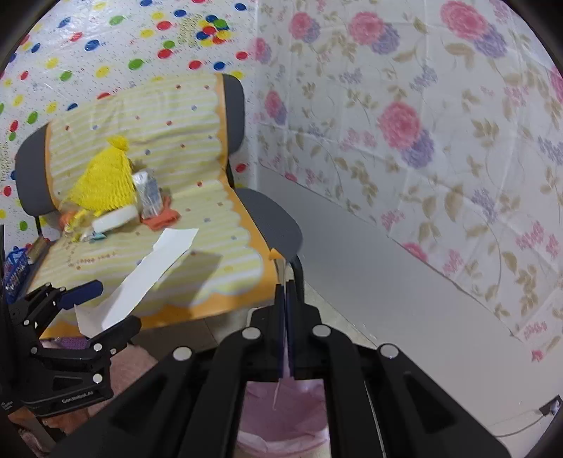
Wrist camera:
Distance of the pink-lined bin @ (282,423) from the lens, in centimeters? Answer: 40.0cm
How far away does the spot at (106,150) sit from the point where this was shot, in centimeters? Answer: 33.2cm
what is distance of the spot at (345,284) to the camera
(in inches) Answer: 27.8in
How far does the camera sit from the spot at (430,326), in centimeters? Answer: 45.0cm
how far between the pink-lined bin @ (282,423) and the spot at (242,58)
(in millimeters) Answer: 1194mm
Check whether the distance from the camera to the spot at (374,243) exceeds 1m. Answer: No
